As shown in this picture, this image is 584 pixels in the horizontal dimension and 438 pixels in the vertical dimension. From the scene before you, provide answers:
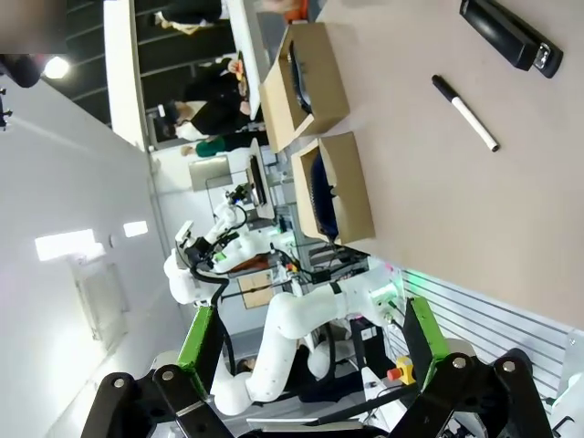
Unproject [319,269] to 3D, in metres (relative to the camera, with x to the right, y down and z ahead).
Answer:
(0.218, 0.341, 2.584)

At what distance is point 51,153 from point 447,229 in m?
3.315

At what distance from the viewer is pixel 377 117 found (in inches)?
23.53

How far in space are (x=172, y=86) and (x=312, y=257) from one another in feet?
16.592

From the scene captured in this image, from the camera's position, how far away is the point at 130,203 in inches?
176.11

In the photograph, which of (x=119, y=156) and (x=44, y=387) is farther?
(x=119, y=156)

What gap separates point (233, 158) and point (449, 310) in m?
5.731

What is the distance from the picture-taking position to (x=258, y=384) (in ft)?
3.143

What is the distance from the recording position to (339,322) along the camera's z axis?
9.419 feet

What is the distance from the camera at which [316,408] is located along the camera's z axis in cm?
344.1

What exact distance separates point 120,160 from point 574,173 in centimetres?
522.5

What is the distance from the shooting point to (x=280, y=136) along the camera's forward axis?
3.288ft

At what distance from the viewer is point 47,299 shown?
1.982m

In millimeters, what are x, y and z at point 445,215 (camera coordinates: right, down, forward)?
(232, -15, 467)

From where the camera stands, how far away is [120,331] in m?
3.032

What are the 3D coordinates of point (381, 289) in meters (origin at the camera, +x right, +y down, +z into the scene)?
(0.276, 0.196, 0.985)

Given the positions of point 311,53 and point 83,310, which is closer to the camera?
point 311,53

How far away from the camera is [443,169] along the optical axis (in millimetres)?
442

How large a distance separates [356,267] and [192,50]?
566.3 cm

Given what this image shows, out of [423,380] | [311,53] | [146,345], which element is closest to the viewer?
[423,380]

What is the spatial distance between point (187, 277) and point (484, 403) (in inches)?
40.27

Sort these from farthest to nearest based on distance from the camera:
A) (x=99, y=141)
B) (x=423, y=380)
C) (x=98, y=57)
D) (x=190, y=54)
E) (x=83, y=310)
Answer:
(x=190, y=54) → (x=98, y=57) → (x=99, y=141) → (x=83, y=310) → (x=423, y=380)

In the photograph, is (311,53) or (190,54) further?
(190,54)
